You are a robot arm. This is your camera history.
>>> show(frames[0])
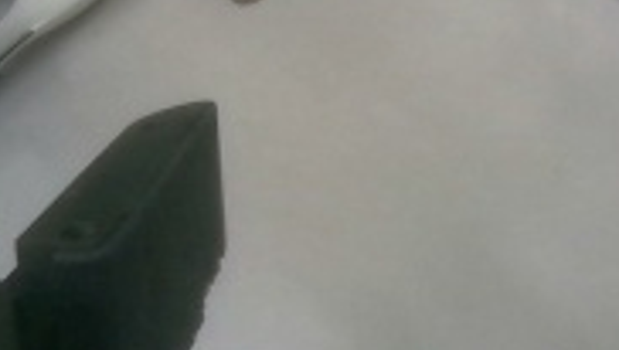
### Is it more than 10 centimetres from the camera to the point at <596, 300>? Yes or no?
Yes

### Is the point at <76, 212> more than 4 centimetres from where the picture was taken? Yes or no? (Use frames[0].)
Yes

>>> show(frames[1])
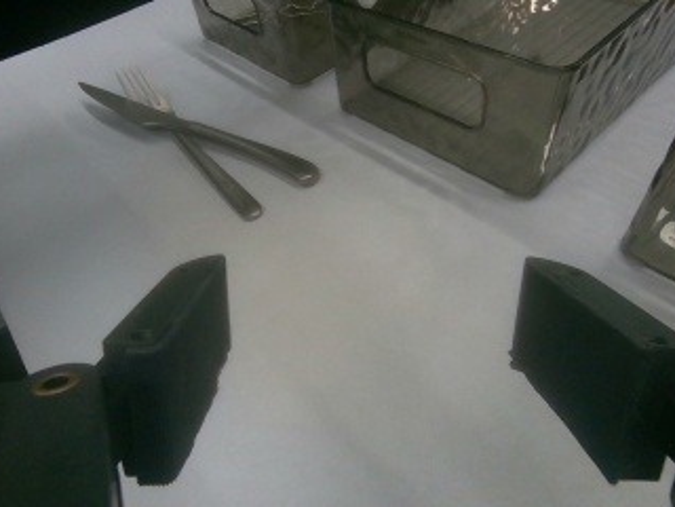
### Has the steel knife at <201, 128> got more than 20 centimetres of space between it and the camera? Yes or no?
Yes

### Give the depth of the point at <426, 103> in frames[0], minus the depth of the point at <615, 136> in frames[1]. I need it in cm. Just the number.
-5.8

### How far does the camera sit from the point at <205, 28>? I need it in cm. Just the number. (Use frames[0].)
24.7

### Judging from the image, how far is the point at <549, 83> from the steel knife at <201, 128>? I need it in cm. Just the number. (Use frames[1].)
22.0

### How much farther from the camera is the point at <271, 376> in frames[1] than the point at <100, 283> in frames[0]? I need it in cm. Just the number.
13.1

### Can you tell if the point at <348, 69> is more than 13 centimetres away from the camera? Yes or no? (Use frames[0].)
Yes

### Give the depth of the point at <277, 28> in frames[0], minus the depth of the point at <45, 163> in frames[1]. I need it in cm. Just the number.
-7.9

